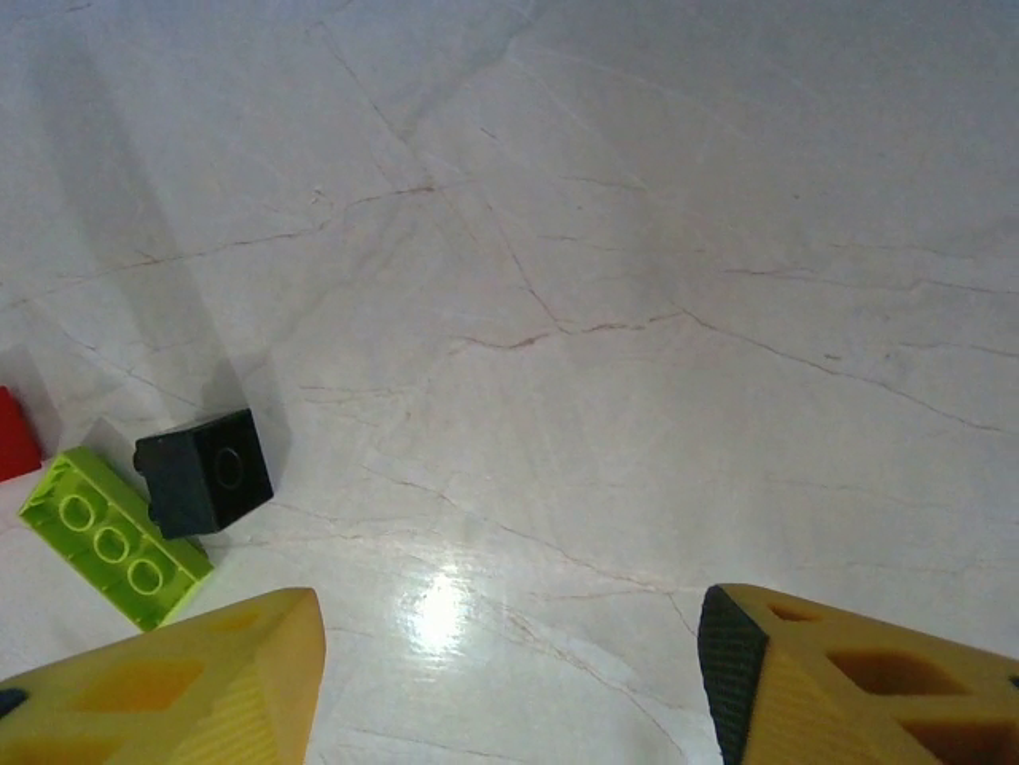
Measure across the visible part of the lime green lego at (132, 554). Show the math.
Actual size ≈ 6.4 cm
Edge pixels: (46, 477), (184, 601)
Apparent size = √((184 - 46)² + (601 - 477)²) = 186 px
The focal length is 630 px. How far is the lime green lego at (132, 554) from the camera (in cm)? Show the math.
Distance = focal length · actual size / apparent size = 630 · 6.4 / 186 = 21.7 cm
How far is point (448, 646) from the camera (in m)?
0.208
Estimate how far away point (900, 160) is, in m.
0.163
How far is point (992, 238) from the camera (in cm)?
16.3
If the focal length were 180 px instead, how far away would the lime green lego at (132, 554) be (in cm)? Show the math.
Distance = focal length · actual size / apparent size = 180 · 6.4 / 186 = 6.2 cm
